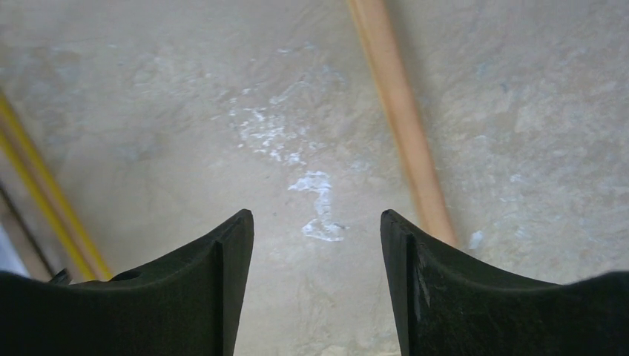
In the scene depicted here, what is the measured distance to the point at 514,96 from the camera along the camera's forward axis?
0.647 ft

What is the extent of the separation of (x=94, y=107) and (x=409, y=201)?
258 millimetres

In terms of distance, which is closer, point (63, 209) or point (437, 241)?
point (437, 241)

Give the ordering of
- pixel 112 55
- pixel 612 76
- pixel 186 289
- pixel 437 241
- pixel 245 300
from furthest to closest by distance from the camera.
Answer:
pixel 245 300, pixel 112 55, pixel 612 76, pixel 437 241, pixel 186 289

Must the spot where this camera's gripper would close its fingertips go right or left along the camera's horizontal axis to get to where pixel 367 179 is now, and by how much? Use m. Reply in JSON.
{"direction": "right", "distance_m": 0.035}

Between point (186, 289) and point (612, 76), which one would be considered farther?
point (612, 76)

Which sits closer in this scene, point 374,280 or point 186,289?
point 186,289

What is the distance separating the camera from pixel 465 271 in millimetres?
78

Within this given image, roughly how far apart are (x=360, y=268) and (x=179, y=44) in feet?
0.702

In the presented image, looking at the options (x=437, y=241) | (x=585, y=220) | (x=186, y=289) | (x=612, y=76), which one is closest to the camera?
(x=186, y=289)

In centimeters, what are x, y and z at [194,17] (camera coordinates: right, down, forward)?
(-8.6, -11.4, 21.8)

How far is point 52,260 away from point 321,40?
0.340 metres

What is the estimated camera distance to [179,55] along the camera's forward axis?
22.9cm

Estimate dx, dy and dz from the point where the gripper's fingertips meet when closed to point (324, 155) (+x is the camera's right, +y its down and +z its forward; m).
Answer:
(0.004, -0.035, 0.083)

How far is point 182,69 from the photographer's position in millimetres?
232

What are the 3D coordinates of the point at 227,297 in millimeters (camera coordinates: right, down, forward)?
(-31, 37, 106)

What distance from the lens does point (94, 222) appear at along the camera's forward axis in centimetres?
29.5

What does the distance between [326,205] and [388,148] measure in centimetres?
6.3

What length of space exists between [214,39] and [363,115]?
0.115 m

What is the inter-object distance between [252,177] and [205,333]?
17.0 centimetres

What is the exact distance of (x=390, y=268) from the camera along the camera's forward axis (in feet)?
0.428

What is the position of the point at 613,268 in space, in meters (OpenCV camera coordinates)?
(0.203, 0.058, 0.220)

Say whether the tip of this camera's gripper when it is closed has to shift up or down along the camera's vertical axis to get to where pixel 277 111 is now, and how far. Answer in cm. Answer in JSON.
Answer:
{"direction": "up", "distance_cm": 6.6}

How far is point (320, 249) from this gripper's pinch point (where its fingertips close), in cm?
11.5

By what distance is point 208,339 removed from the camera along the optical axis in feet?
0.291

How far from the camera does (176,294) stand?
69 mm

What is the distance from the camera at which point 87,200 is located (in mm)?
288
